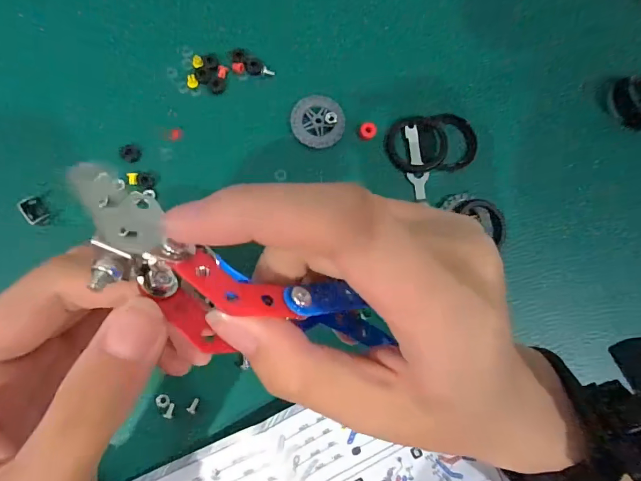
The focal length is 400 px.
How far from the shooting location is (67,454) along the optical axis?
0.090 meters

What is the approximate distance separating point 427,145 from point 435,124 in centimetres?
1.5

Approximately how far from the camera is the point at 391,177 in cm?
25.3

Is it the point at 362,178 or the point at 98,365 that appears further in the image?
the point at 362,178

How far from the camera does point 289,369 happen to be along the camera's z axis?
3.95 inches

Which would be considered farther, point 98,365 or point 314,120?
point 314,120

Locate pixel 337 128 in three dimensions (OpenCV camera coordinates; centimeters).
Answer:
(1.1, -7.1, 24.9)

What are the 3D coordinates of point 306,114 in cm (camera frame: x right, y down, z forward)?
(-0.9, -8.0, 25.0)

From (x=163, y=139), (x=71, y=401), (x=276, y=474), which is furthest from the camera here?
(x=163, y=139)

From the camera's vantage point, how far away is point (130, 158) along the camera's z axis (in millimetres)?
233

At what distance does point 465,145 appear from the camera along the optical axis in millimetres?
259

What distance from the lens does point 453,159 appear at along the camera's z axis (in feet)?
0.840

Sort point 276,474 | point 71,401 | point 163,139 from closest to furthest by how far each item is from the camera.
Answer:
1. point 71,401
2. point 276,474
3. point 163,139

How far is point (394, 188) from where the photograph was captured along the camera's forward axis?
0.252 metres

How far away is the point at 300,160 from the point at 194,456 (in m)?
0.178

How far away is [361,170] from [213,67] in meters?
0.112

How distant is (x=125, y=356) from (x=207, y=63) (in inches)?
8.07

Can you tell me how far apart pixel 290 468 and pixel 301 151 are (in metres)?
0.181

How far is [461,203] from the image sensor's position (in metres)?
0.252

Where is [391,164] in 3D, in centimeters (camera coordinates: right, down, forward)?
(4.5, -4.9, 25.4)

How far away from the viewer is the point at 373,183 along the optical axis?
252 mm

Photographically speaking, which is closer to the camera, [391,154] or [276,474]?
[276,474]
